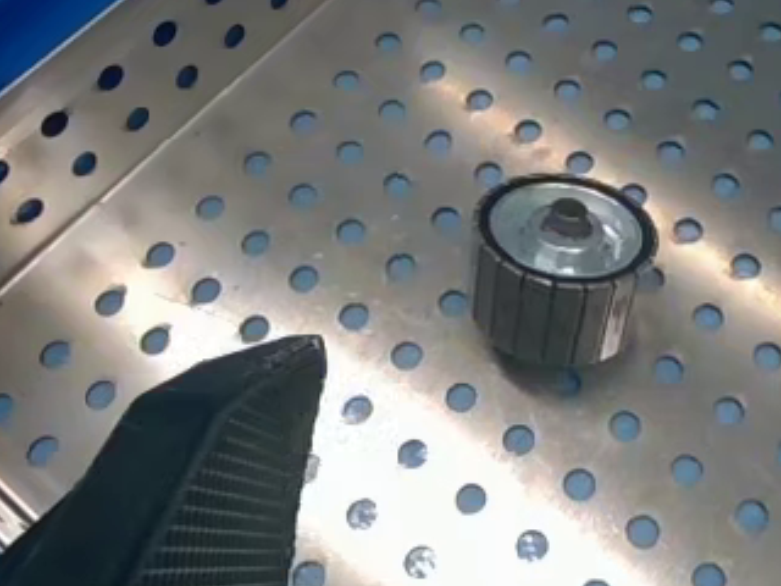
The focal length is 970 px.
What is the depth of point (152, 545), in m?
0.064
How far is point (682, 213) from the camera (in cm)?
23.7
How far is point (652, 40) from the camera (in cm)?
26.3
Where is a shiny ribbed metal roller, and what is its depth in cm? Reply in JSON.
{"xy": [567, 245], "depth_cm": 19.8}
